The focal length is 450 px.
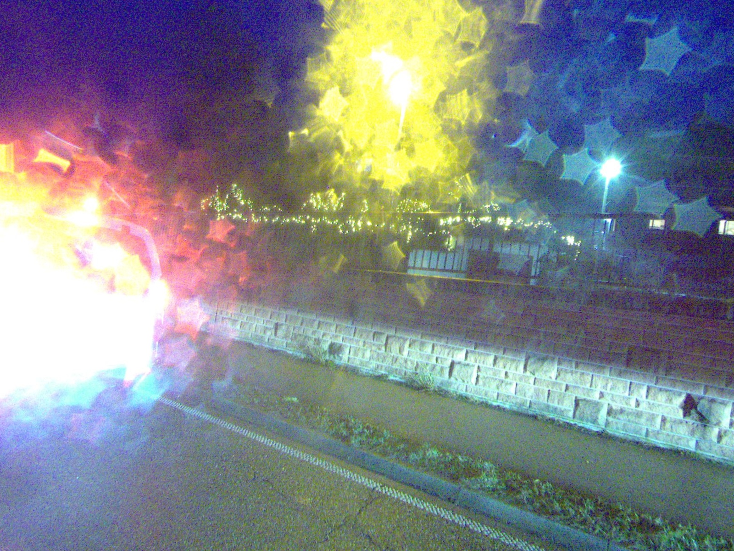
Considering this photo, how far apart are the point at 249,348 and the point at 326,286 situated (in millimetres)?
2110

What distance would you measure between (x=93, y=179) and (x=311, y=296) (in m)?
4.79

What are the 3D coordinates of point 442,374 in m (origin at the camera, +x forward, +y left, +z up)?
(6.86, -1.14, -1.45)

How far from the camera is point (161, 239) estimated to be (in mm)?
4460

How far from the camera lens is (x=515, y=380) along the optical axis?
633 cm

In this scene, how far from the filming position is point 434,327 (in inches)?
277

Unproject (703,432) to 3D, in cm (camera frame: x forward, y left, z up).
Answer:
(523, -382, -173)

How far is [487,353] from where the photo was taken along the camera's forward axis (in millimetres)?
6589

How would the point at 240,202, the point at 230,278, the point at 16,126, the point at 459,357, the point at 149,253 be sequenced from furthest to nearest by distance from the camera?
the point at 240,202 → the point at 230,278 → the point at 459,357 → the point at 149,253 → the point at 16,126

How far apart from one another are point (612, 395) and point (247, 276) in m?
6.62

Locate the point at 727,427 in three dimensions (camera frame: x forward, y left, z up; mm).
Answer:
(5160, -4043, -1643)

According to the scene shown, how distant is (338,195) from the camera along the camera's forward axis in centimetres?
2101

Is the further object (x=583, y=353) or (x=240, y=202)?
(x=240, y=202)

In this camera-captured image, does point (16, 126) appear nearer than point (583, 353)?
Yes

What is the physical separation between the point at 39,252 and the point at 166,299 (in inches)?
48.4

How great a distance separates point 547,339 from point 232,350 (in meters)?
5.83

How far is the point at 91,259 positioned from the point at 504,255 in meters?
18.5

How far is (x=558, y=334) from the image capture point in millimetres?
6124

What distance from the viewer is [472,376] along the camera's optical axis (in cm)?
662

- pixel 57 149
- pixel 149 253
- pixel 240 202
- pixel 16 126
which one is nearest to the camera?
pixel 16 126

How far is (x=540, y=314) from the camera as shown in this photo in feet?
20.6

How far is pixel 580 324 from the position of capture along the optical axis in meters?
6.01

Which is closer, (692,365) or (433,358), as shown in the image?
(692,365)
